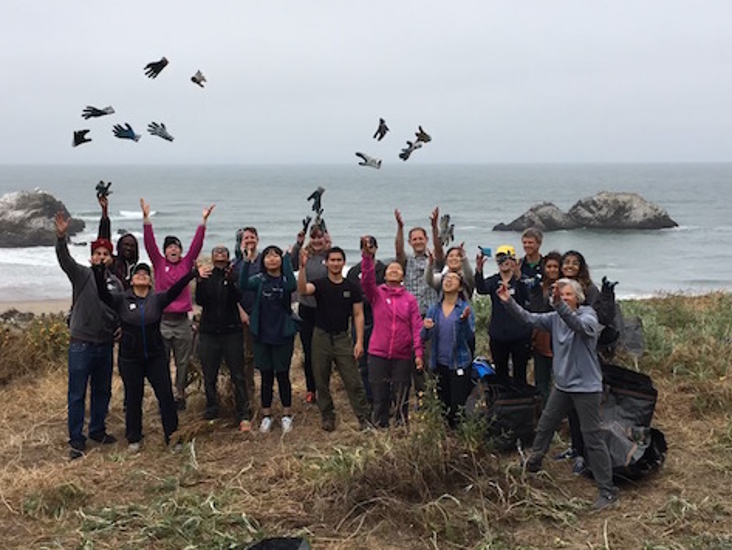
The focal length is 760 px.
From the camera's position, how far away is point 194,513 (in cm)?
490

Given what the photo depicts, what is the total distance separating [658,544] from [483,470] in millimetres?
1190

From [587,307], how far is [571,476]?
134 cm

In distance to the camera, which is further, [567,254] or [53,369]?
[53,369]

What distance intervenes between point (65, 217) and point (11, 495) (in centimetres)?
210

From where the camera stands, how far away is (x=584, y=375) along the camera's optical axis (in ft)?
16.9

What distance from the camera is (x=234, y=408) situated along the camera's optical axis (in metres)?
6.93

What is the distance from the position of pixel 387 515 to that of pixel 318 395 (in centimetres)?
203

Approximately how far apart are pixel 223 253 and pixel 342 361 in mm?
1380

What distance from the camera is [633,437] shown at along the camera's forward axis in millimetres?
5683

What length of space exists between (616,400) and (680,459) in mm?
647

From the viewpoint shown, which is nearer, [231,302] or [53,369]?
[231,302]

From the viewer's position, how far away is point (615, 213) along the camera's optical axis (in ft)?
175

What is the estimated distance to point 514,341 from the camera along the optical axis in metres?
6.36

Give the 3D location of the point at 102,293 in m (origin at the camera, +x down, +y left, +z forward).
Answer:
(0.15, 2.09, 6.02)

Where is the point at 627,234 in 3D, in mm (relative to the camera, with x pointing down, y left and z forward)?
(-2612, -16980, 49859)

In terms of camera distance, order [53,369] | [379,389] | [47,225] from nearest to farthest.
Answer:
[379,389] < [53,369] < [47,225]

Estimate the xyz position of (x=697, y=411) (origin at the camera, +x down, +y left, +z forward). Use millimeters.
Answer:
(1235, -3001, 6969)

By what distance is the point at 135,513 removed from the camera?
4989 mm

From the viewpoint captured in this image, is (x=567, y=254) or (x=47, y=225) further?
(x=47, y=225)

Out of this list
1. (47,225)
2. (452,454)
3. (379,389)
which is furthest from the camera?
(47,225)

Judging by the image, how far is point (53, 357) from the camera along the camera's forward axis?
9.25 meters

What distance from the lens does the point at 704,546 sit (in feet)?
14.6
